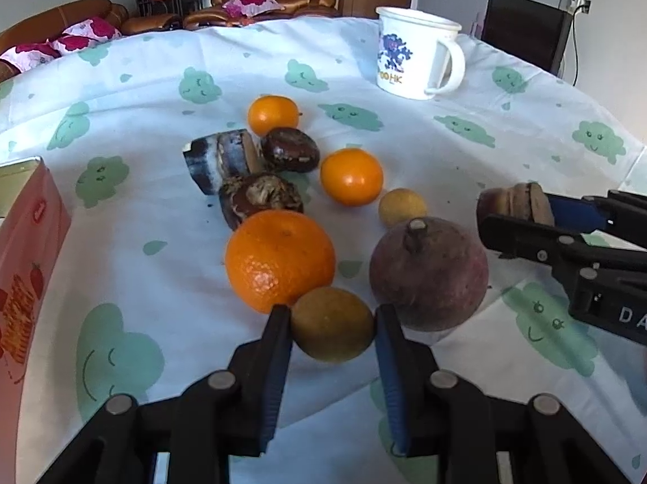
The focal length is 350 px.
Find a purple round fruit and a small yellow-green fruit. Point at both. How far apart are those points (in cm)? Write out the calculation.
Purple round fruit: at (428, 273), depth ≈ 12.3 cm
Small yellow-green fruit: at (333, 324), depth ≈ 10.5 cm
Gap in the image plane ≈ 3.7 cm
Depth gap = 12.3 - 10.5 = 1.8 cm
Straight-line distance = √(gap in the image plane² + depth gap²) = √(3.7² + 1.8²) = 4.1 cm
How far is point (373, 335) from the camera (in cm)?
11.2
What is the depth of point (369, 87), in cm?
38.2
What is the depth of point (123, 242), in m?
0.168
